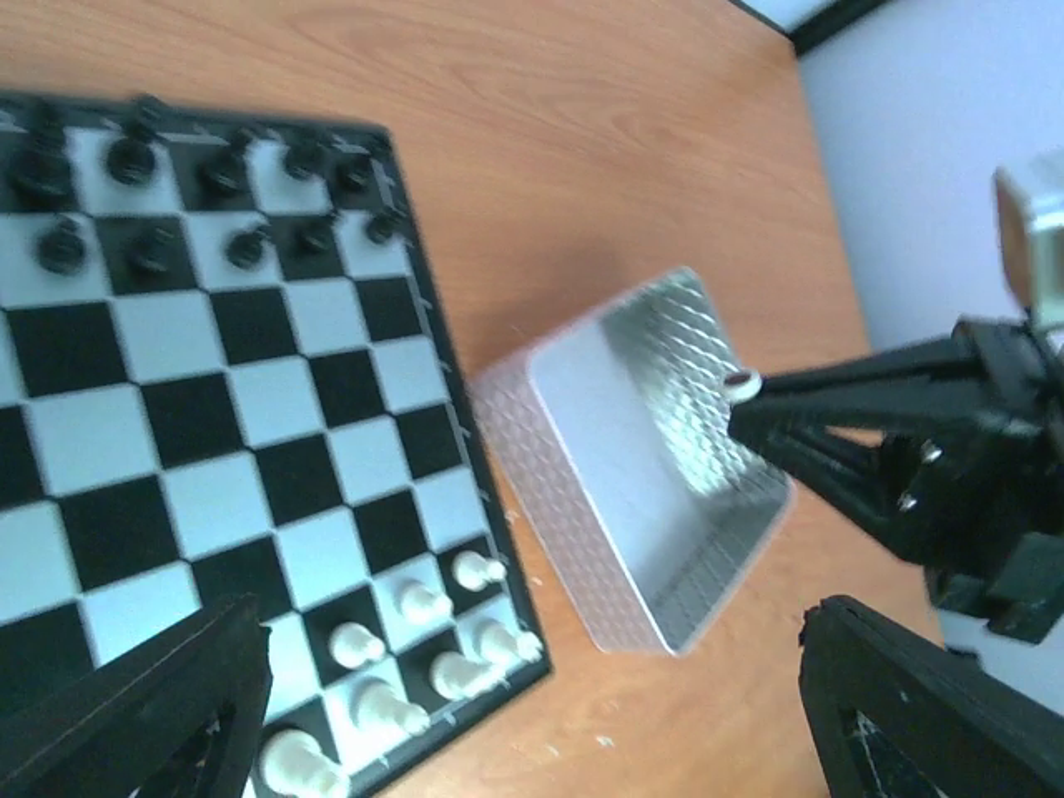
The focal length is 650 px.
camera proximity the white pawn at (474, 572) vs the cream-white pawn at (356, 647): cream-white pawn
width of the cream-white pawn at (356, 647) (cm): 1.9
